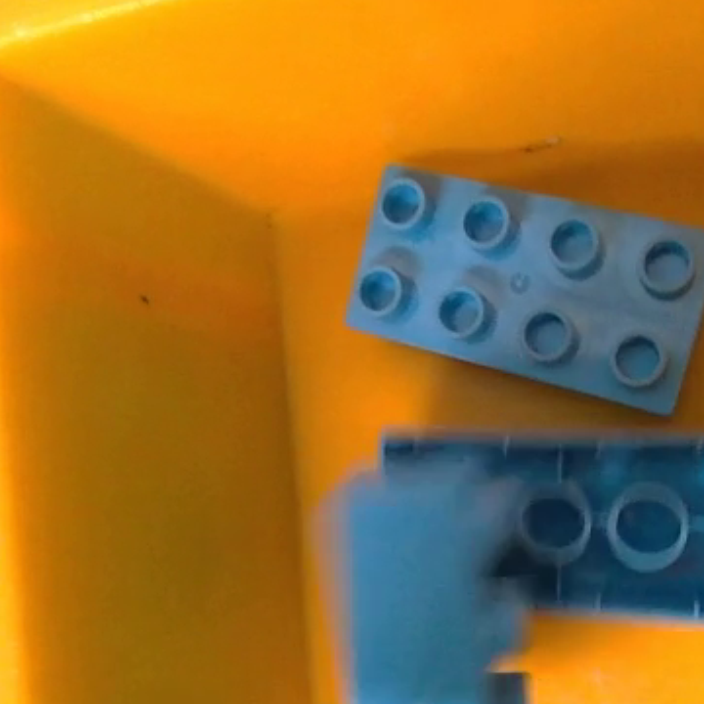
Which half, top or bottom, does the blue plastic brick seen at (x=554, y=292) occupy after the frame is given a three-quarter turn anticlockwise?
bottom

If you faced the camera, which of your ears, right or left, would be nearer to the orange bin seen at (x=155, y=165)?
right

